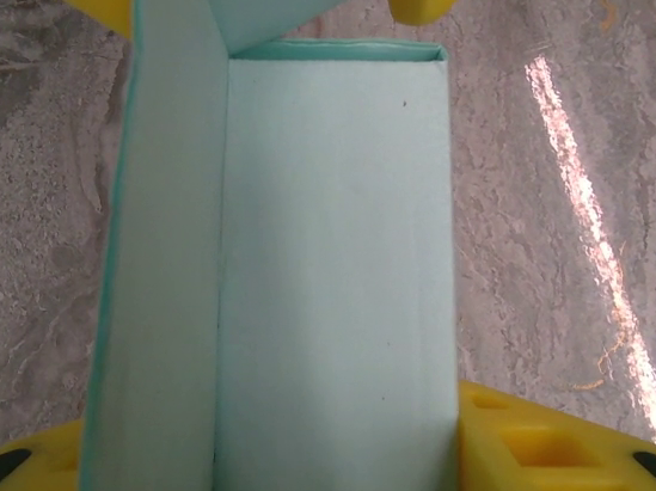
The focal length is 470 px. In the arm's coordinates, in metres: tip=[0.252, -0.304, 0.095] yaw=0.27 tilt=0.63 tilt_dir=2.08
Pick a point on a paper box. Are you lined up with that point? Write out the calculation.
Paper box: pixel (333, 277)
Going straight down, the gripper lands at: (327, 406)
Gap right in the picture ≈ 0.005 m
Gap up in the picture ≈ 0.023 m
Picture right, in the arm's axes = (cos(yaw), sin(yaw)) = (cos(0.27), sin(0.27)) = (0.964, 0.267)
Picture up, in the arm's axes = (-sin(yaw), cos(yaw)) = (-0.267, 0.964)
Move = gap right × picture right + gap up × picture up = 0.005 × (0.964, 0.267) + 0.023 × (-0.267, 0.964) = (-0.001, 0.024) m
New position = tip + move = (0.252, -0.304) + (-0.001, 0.024) = (0.251, -0.280) m
Length of the move = √((-0.001)² + 0.024²) = 0.024 m
Lined up (within 0.02 m)? 0.024 ≥ 0.02, so no
